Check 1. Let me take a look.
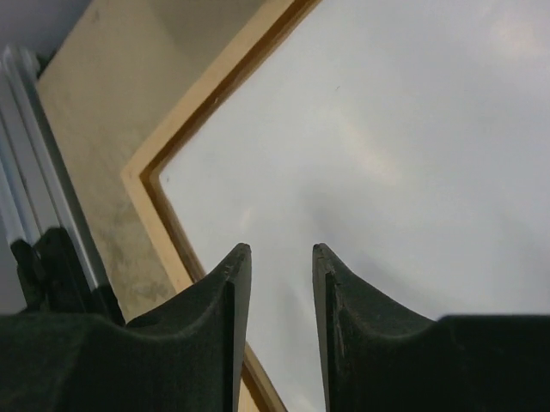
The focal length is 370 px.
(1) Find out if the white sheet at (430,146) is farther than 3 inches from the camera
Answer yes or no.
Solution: Yes.
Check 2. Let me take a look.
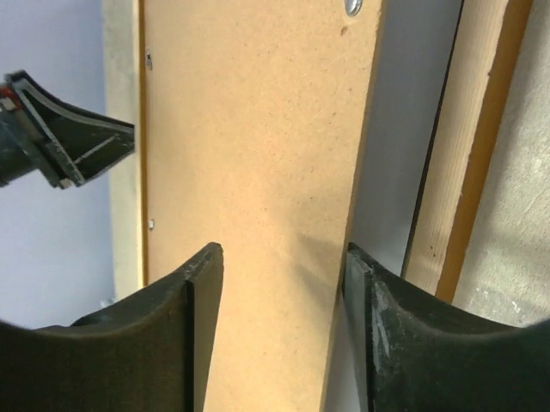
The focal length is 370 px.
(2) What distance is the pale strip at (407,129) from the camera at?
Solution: Approx. 6.7 inches.
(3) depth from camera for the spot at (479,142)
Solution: Approx. 5.6 inches.
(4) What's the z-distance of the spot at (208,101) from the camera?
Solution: Approx. 9.4 inches.
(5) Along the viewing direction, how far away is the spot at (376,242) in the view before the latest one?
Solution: Approx. 7.3 inches.
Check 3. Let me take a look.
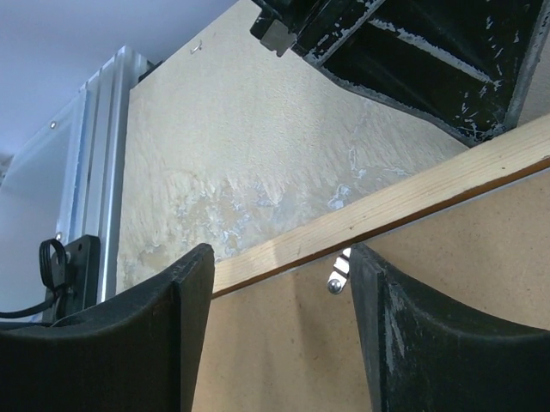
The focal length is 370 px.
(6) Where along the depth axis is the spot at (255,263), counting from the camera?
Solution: Approx. 7.4 inches.
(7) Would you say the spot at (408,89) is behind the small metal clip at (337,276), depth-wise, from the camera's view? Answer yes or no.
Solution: No.
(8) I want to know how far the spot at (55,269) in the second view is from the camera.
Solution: Approx. 22.9 inches.
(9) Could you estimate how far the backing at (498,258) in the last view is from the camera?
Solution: Approx. 4.9 inches.
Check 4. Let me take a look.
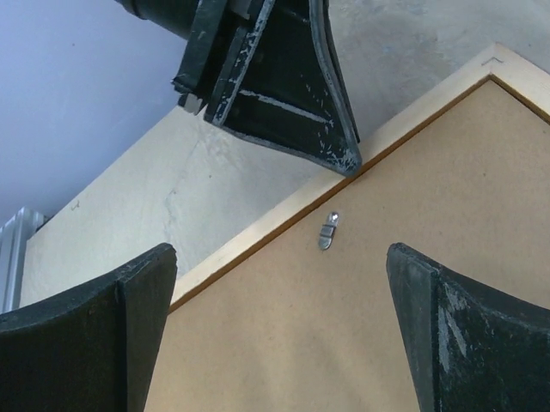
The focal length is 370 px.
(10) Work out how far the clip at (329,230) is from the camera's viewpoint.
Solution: Approx. 8.6 inches.
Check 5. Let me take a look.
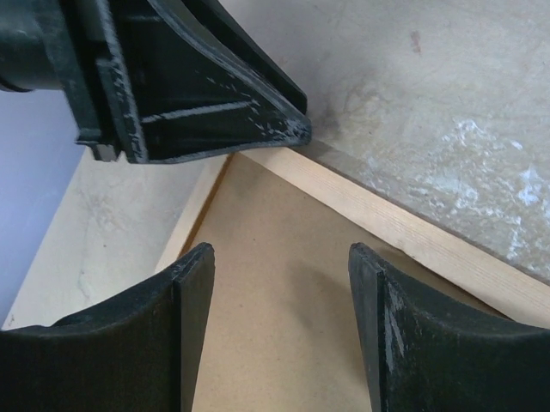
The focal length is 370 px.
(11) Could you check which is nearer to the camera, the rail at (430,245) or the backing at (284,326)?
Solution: The rail.
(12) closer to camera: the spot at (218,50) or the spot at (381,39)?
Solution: The spot at (218,50).
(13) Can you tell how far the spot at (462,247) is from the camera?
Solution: Approx. 5.6 inches.
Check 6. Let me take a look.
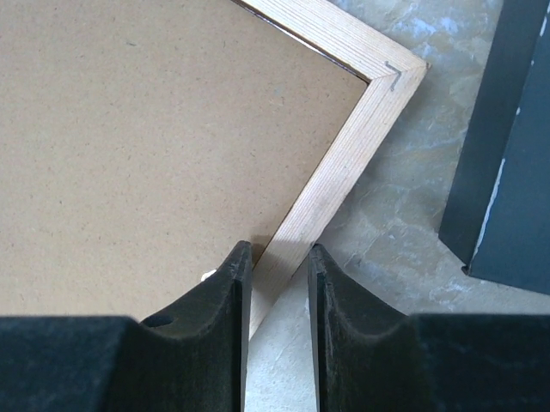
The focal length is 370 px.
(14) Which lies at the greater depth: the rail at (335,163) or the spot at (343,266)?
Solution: The spot at (343,266).
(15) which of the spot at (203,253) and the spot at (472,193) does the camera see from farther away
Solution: The spot at (203,253).
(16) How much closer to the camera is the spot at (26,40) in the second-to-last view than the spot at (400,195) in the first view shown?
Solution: 1.5 inches.
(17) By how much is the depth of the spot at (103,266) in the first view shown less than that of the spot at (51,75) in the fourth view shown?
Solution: 3.1 inches.
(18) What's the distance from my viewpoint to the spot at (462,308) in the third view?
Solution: Approx. 3.2 inches.
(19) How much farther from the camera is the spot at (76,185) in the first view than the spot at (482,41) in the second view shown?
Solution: 7.2 inches.
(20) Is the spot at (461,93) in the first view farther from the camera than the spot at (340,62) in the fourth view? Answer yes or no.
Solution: No.
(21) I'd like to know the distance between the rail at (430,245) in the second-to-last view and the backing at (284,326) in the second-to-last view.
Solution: Approx. 3.3 inches.
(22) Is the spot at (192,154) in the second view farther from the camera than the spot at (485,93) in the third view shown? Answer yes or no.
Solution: Yes.
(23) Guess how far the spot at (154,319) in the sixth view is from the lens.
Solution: Approx. 3.0 inches.
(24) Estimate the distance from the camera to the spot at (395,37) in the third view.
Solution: Approx. 4.0 inches.
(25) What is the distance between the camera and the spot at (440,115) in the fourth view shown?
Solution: Approx. 8.2 inches.
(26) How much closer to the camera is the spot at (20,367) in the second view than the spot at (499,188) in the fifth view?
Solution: 3.9 inches.
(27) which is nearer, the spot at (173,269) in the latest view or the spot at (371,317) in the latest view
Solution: The spot at (371,317) in the latest view.
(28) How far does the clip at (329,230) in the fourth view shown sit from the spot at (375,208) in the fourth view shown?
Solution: Approx. 1.2 inches.
